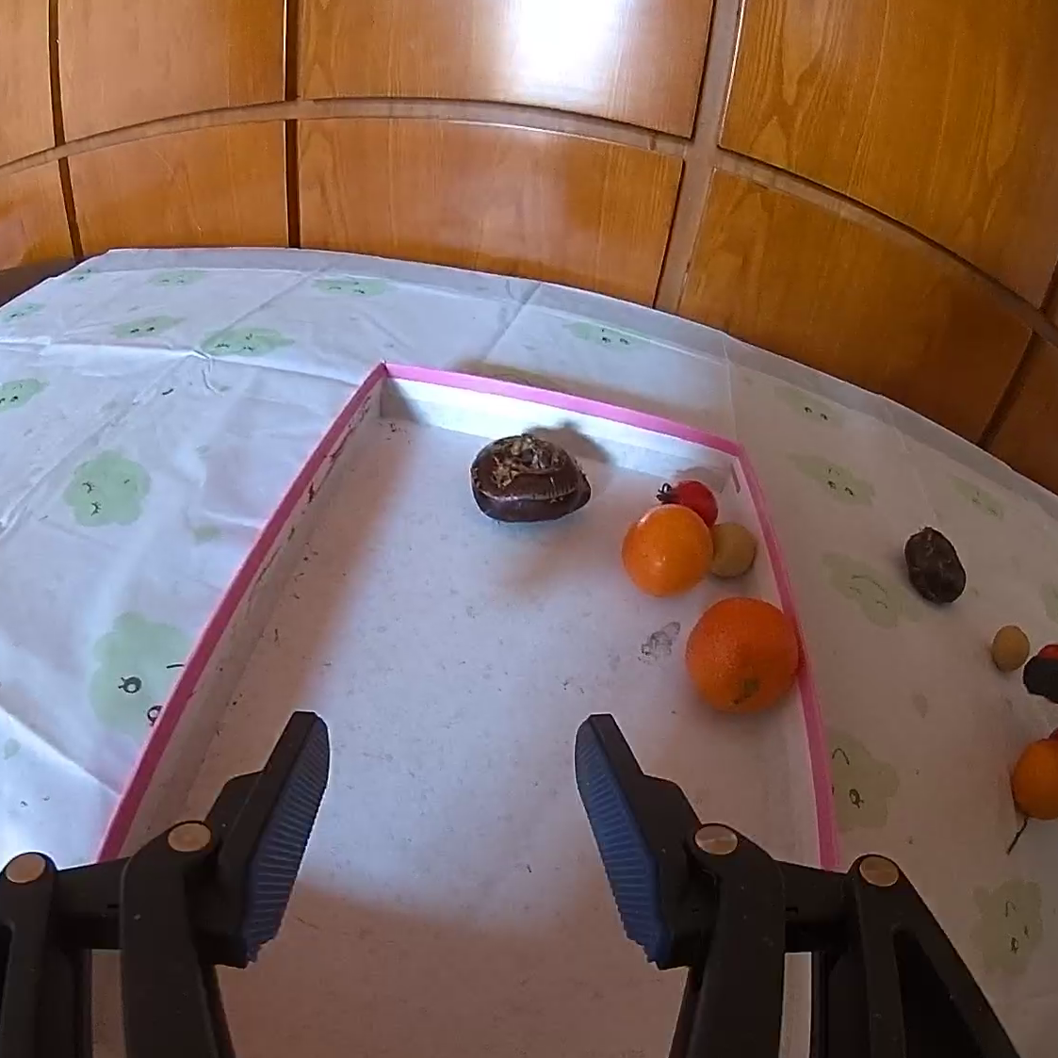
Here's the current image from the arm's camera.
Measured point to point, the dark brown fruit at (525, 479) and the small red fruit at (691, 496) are 8 centimetres apart.
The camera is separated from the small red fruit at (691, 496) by 23 centimetres.
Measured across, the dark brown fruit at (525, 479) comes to 5 centimetres.
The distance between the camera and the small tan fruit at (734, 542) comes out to 22 centimetres.
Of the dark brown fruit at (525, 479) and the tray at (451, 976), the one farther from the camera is the dark brown fruit.
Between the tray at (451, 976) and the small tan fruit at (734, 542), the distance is 19 centimetres.
